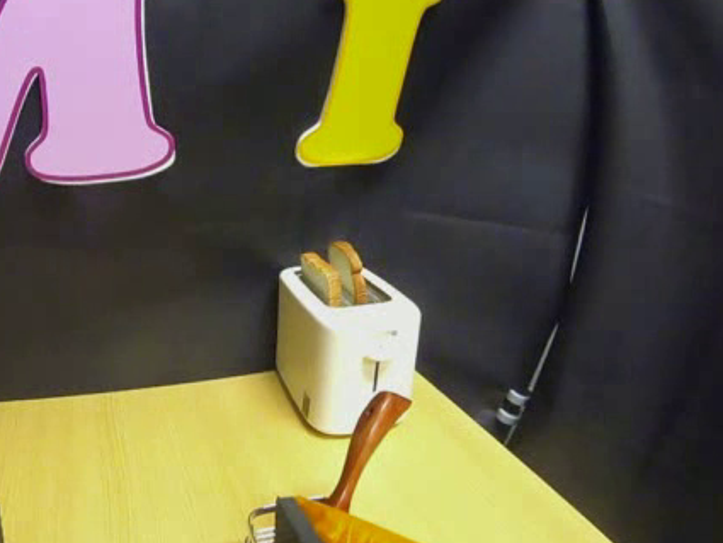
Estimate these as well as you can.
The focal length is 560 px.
depth to pixel 70,80 = 43 centimetres
front-most of the wooden spoon seen at 361,441, pixel 113,445 = the wooden spoon seen at 361,441
pixel 143,189 distance from viewpoint = 53 centimetres
deeper of pixel 463,155 and pixel 133,157 = pixel 463,155
nearer of pixel 562,210 and pixel 320,138 = pixel 320,138
true distance the wooden spoon seen at 361,441 to pixel 113,445 = 33 centimetres
